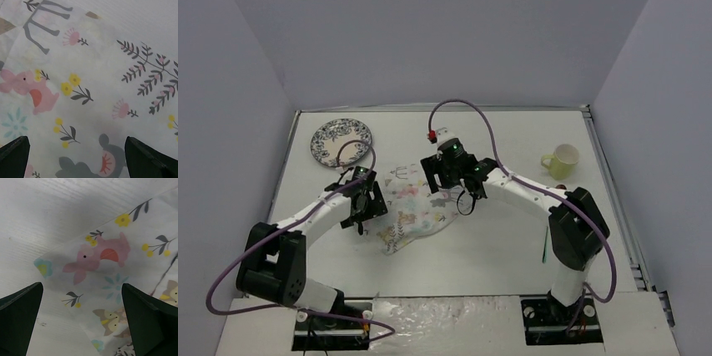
<question>distance left right from fingers to the placemat at column 83, row 93 in centimetres? Digits only. Use signs: + is right.</question>
<answer>0.8</answer>
<question>In gripper-forward terms, how far away is the placemat at column 83, row 93 from the tips in centimetres? Digits only.</question>
<answer>9.1</answer>
